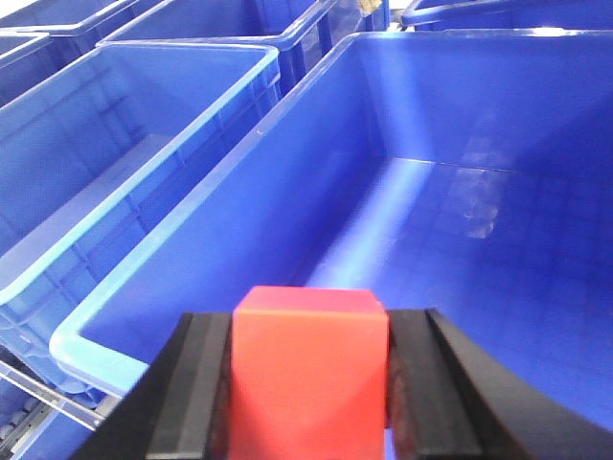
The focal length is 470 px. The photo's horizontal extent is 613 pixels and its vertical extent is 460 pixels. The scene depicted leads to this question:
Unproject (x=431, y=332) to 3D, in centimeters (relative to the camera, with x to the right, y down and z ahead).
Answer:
(2.8, 2.7, 10.6)

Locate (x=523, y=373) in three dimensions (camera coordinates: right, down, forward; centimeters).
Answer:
(17.6, 13.0, 38.7)

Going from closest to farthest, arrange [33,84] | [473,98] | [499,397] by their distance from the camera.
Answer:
[499,397]
[473,98]
[33,84]

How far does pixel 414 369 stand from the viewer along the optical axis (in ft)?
0.309

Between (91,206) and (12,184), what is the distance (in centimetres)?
10.2

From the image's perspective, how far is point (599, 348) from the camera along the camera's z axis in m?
0.391

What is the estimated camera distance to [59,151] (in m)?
0.685

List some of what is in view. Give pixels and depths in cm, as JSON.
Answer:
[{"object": "red cube", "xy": [308, 355], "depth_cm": 10.2}, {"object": "wide blue crate", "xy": [460, 220], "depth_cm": 53.3}]

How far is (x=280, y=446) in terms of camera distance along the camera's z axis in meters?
0.103

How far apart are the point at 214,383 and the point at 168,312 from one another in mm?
301

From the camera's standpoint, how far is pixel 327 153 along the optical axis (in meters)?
0.549

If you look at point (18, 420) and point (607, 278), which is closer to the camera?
point (607, 278)

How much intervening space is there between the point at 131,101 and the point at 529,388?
0.784 m

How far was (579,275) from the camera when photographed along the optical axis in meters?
0.448

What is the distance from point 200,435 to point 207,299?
34.3 centimetres

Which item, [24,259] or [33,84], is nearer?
[24,259]

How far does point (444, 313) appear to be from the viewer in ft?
1.454

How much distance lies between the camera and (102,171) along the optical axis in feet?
2.462
